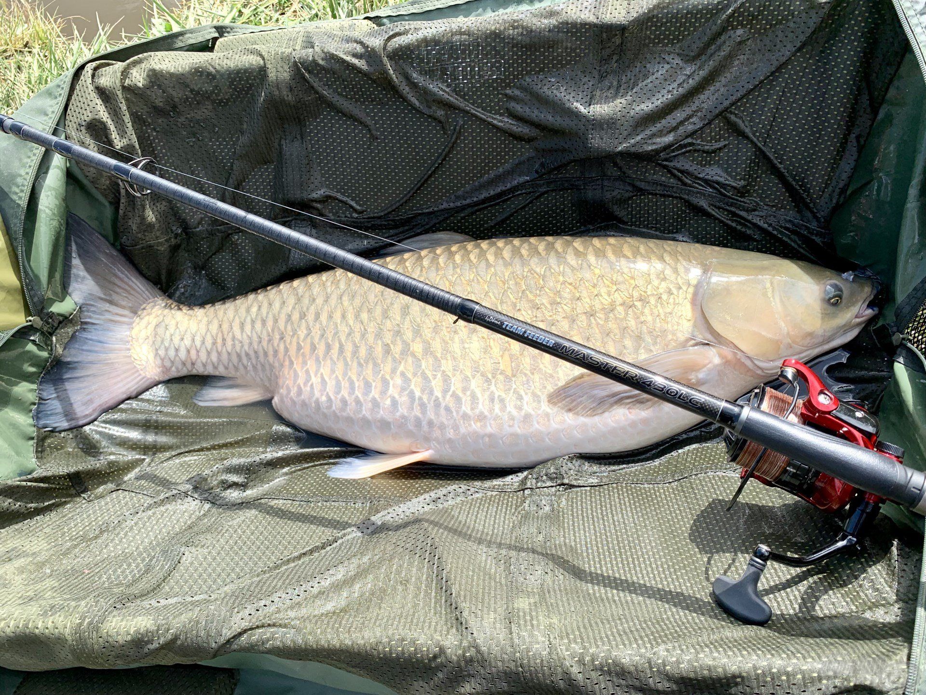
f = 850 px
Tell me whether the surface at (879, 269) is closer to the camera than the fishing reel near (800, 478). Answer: No
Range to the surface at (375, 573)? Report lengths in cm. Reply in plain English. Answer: As far as I can tell, the surface at (375, 573) is 66.3 centimeters from the camera.
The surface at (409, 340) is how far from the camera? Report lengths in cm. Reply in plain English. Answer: Relative to the camera, the surface at (409, 340) sits at a depth of 80.7 centimeters.
